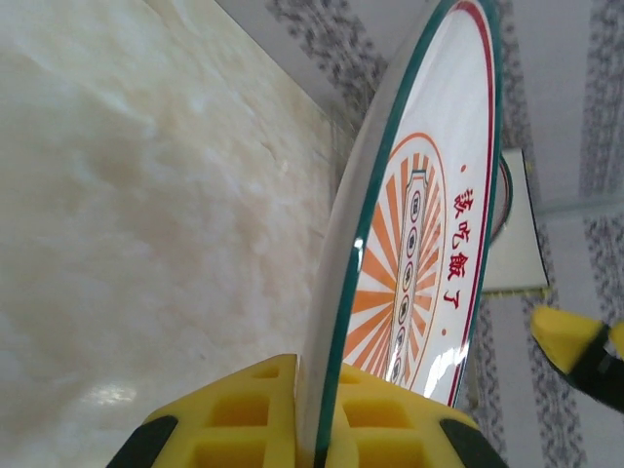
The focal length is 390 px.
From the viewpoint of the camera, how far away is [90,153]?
23.7cm

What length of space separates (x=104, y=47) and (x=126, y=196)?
102mm

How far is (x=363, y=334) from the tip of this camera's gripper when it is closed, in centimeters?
3.7

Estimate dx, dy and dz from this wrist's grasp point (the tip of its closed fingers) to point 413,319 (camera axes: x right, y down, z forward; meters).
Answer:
(0.047, 0.002, 0.076)

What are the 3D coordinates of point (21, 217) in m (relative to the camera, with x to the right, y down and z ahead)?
(-0.150, -0.010, 0.200)

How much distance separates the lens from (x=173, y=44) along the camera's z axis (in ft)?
1.01

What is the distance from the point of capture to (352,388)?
0.07 meters

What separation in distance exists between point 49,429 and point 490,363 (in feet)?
2.72

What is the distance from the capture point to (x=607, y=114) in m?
0.53

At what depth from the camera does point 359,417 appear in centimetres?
7.2

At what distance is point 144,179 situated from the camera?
26.8 centimetres

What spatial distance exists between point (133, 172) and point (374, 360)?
20.8 cm

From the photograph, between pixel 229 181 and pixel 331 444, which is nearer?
pixel 331 444

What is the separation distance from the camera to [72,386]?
209mm

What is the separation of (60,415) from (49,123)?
0.533ft

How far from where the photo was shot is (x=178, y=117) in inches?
11.90

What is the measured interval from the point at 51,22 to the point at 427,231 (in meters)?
0.25

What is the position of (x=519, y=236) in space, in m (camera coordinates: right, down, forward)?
(0.307, -0.001, 0.547)

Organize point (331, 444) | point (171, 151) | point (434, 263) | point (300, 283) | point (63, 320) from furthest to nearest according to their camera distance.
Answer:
point (300, 283), point (171, 151), point (63, 320), point (434, 263), point (331, 444)

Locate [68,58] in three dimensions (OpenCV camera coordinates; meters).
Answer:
(-0.146, -0.110, 0.233)

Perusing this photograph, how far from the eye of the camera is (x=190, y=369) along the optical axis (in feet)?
0.91

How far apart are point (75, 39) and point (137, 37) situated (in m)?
0.05

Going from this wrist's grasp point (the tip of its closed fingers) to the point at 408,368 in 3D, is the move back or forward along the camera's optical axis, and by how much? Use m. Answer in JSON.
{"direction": "forward", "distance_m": 0.078}

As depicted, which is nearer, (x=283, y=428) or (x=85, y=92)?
(x=283, y=428)

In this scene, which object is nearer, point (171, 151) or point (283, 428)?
point (283, 428)

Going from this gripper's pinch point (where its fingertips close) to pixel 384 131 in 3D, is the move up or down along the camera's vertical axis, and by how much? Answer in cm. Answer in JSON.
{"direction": "up", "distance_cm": 5.3}

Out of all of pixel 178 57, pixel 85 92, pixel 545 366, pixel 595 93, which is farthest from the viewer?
pixel 545 366
